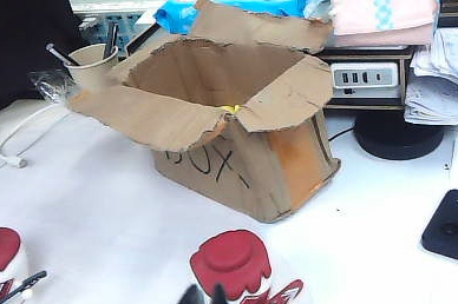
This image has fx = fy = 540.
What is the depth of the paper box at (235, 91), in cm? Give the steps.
Actual size ~ 24.3 cm
Opposite edges: (166, 42), (338, 166)
Size in pixels = sqrt((338 - 166)**2 + (166 - 42)**2) = 212 px
Distance from the camera = focal length * actual size / size in pixels = 540 * 24.3 / 212 = 61.9 cm
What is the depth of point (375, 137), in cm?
60.5
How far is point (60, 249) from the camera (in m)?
0.552
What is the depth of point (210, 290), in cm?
39.7
